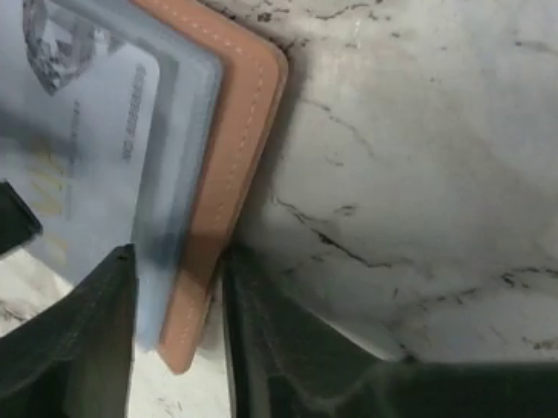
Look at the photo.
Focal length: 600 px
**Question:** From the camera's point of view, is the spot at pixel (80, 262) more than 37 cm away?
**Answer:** No

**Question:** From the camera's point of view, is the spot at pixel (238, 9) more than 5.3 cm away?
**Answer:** Yes

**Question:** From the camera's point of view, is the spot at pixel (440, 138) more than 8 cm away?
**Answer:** Yes

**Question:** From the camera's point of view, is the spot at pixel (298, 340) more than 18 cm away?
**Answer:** No

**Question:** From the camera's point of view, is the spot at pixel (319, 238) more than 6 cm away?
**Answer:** Yes

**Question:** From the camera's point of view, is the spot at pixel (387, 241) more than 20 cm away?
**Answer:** No

